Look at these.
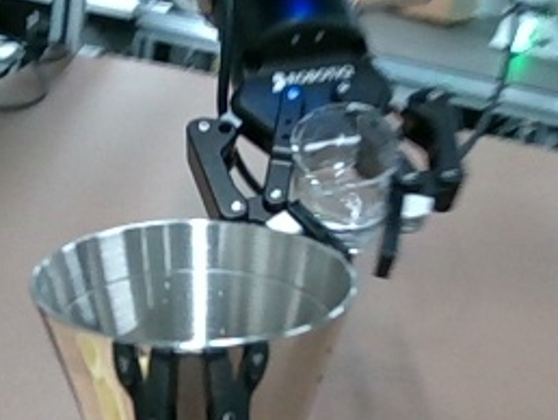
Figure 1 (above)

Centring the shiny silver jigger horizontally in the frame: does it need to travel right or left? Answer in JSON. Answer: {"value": "right"}
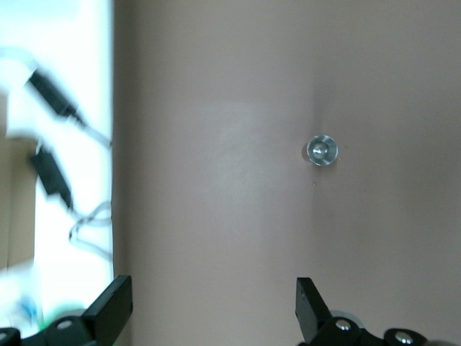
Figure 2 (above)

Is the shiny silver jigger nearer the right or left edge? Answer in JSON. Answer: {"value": "right"}
